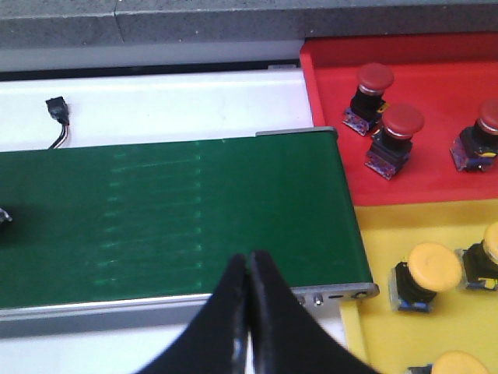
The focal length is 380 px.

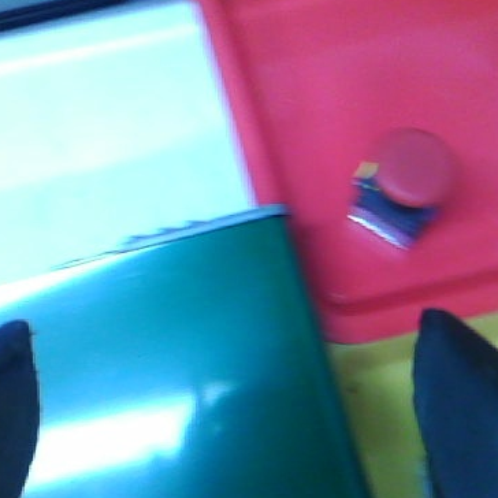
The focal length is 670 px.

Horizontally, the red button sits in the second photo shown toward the right.
